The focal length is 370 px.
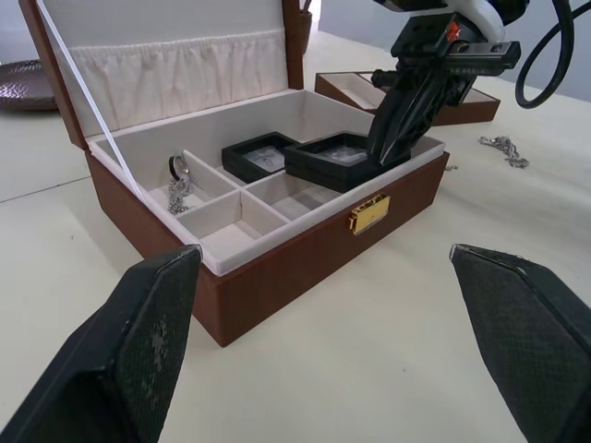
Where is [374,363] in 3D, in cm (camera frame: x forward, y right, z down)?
(20.0, 4.3, 7.9)

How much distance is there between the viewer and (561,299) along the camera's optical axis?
0.066 m

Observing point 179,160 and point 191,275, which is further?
point 179,160

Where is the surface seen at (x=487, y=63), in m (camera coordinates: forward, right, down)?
(0.218, 0.115, -0.094)

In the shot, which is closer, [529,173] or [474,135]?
[529,173]

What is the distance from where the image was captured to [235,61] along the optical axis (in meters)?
0.351

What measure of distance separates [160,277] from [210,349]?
14.1cm

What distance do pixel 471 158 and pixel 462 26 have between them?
0.698 feet

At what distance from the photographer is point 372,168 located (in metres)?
0.257

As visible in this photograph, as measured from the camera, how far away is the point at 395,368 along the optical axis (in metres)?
0.197

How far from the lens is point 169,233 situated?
19.4 cm

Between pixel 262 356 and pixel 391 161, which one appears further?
pixel 391 161

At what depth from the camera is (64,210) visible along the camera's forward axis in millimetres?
288

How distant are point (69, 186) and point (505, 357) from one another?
13.51 inches

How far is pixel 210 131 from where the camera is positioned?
32.7cm

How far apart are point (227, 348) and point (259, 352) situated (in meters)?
0.018

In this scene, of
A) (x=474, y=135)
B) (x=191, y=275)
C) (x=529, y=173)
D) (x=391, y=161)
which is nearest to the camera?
(x=191, y=275)

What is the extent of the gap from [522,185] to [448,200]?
0.320 ft

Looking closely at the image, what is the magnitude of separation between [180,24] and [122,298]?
30.8cm

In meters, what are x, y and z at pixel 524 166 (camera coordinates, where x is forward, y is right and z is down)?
(0.405, 0.257, -0.059)

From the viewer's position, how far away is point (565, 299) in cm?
6.6

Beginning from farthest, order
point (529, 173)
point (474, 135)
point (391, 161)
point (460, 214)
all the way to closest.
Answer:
point (474, 135), point (529, 173), point (460, 214), point (391, 161)

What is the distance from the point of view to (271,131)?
37.9 cm
